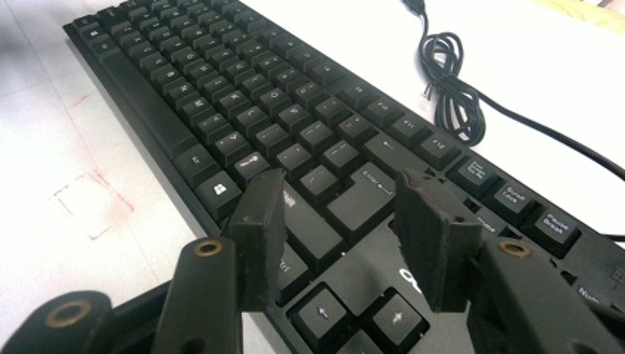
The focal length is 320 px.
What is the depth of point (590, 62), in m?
0.248
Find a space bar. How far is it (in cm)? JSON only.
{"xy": [173, 136], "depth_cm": 17.2}
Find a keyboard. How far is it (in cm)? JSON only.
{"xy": [239, 103], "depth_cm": 18.4}
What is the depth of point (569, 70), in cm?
24.2
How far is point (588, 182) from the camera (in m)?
0.175
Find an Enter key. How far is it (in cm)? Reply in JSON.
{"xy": [361, 208], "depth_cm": 14.1}
